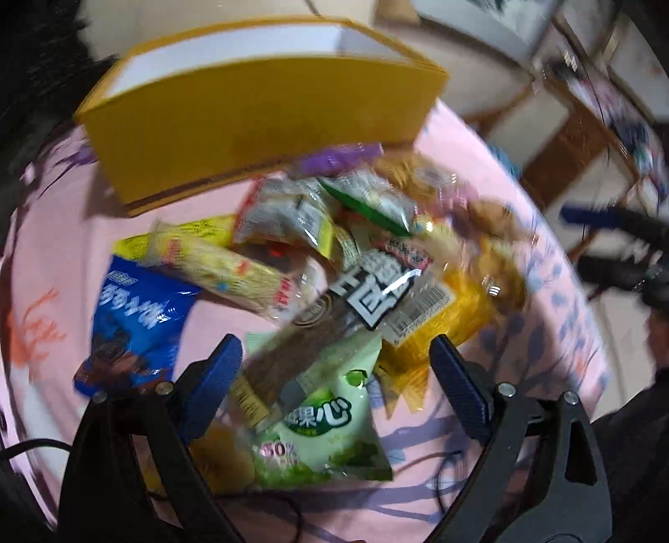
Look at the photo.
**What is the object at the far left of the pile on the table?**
It is a blue packet with white writing on it.

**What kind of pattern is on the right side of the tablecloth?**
Blue branches and leaves

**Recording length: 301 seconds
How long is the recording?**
The recording is 301 seconds long.

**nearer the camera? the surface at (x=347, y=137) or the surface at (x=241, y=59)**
surface at (x=241, y=59)

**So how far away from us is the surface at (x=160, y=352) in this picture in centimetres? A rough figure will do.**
13

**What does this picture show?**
A two-jawed gripper is held over a table with a patterned pink cloth, where a pile of packaged snacks lies in front of an open yellow box.

